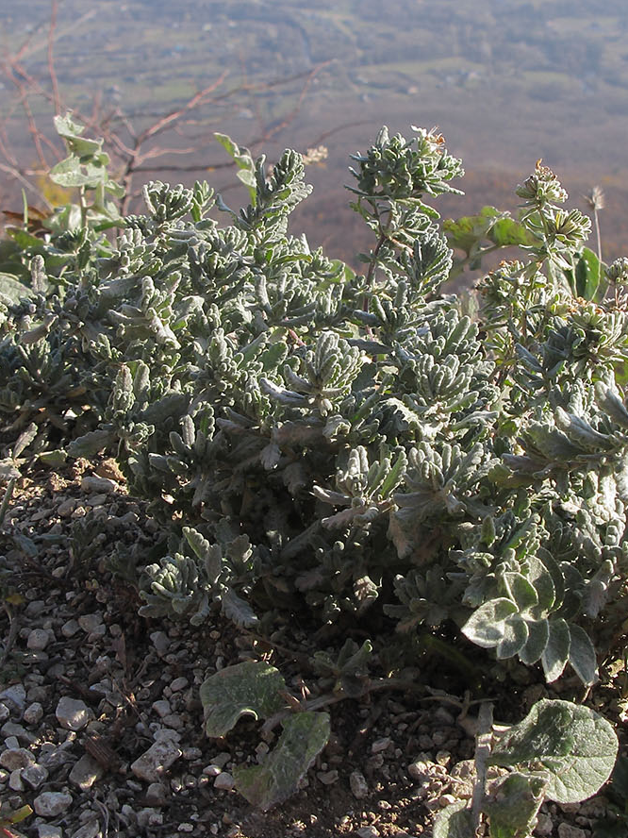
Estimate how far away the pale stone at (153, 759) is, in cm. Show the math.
Edges: (175, 731), (138, 778)
Actual size ≈ 2.4 cm
Apparent size = √((175 - 138)² + (778 - 731)²) = 60 px
Focal length ≈ 1040 px
Depth = focal length · actual size / apparent size = 1040 · 2.4 / 60 = 41.6 cm
